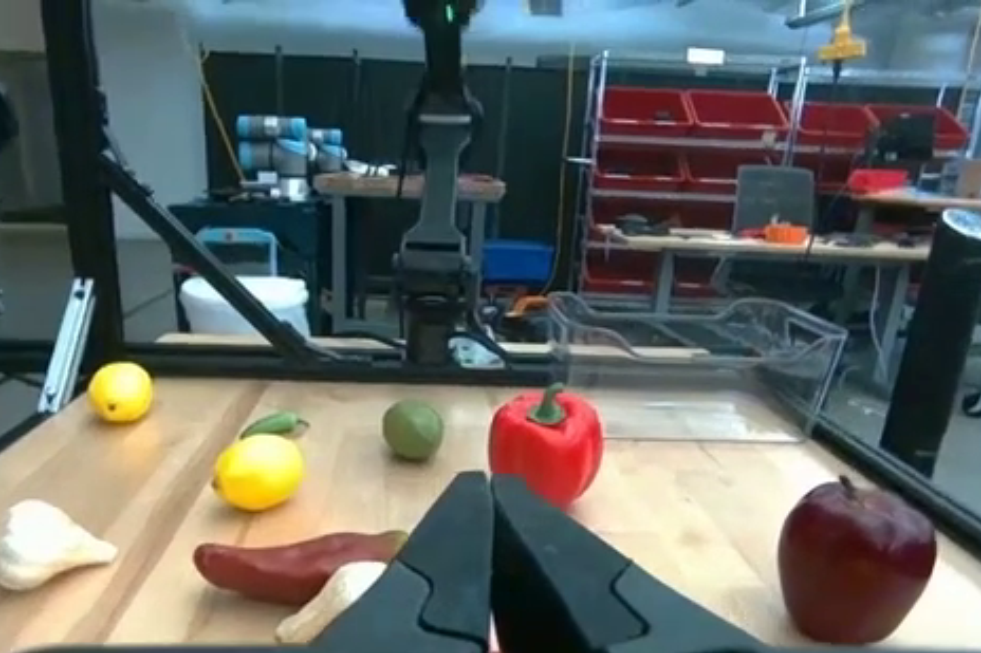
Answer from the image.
### A box must be placed so both the lemon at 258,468 and the red pepper at 544,425 are to its right in the image. Which one should it sit just beside, the lemon or the red pepper at 544,425?
the lemon

### Which way should the apple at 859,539 slide to reach the nearer side edge of the photo, right or left?
right

### Where would you grab the lemon, its right or left side, to pull it out toward the nearest side edge of the image?
left

### If a loop walks image rows from top to bottom, which of the apple or the red pepper at 544,425 does it hit last?
the apple

### Along the camera's left-right direction, which way would the apple have to move to get farther from the red pepper at 544,425: right or left?
right

